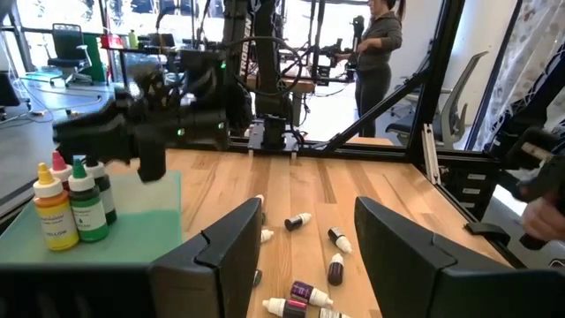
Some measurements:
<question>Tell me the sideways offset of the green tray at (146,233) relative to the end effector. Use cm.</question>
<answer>21.4 cm to the left</answer>
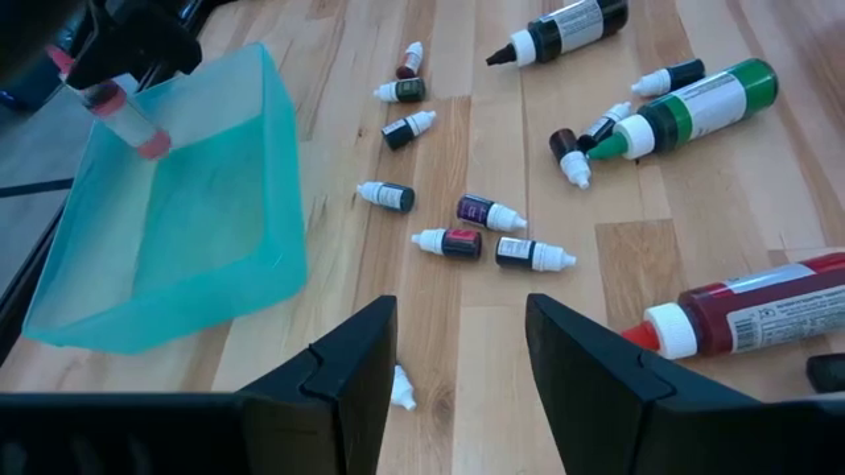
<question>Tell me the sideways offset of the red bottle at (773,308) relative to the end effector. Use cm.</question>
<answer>15.3 cm to the right</answer>
